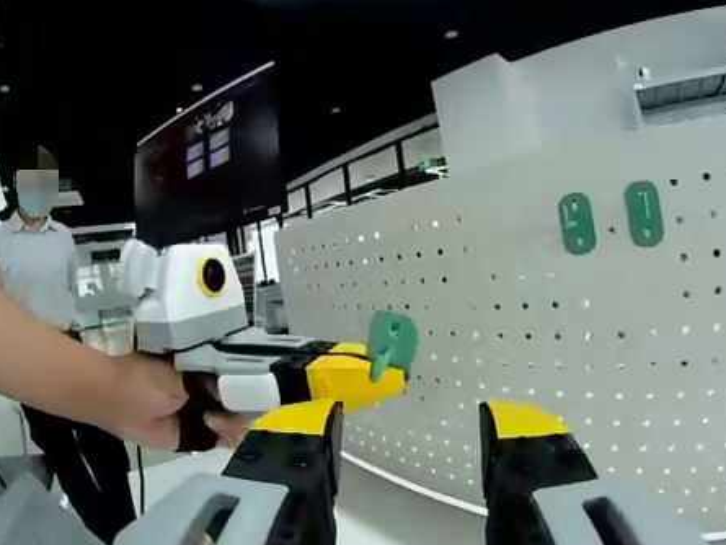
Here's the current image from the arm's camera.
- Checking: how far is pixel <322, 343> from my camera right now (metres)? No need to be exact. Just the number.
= 0.21
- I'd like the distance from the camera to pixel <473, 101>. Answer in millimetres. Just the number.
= 2598
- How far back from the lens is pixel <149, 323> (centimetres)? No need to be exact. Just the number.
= 18
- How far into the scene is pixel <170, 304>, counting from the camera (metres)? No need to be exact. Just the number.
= 0.18
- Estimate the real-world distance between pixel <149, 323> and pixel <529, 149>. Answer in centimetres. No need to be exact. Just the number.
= 282
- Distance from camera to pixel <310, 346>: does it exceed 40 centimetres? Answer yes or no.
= No.
